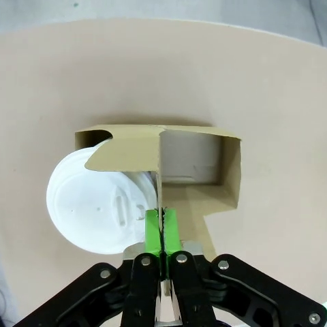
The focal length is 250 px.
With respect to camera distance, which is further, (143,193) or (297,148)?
(297,148)

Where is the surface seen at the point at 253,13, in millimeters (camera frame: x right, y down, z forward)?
(524, -855, 1167)

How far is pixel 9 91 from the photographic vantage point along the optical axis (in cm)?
32.8

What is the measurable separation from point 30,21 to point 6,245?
1262 millimetres

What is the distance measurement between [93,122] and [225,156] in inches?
8.05

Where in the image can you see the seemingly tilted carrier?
[135,146]

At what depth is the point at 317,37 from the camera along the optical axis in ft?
3.989

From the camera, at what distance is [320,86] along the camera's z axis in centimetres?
37.0

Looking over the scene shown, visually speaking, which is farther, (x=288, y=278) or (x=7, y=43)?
(x=288, y=278)

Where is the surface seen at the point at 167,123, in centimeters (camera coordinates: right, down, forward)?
(0.6, -5.9, 36.4)

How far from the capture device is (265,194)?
40.3 cm

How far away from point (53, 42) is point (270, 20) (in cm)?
134.5

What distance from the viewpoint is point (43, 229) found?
1.257 feet

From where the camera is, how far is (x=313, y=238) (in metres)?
0.438

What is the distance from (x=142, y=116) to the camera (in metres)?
0.357

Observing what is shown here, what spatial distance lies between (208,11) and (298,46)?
3.324 feet

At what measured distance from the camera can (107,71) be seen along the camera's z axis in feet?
1.110

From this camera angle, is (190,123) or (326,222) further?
(326,222)
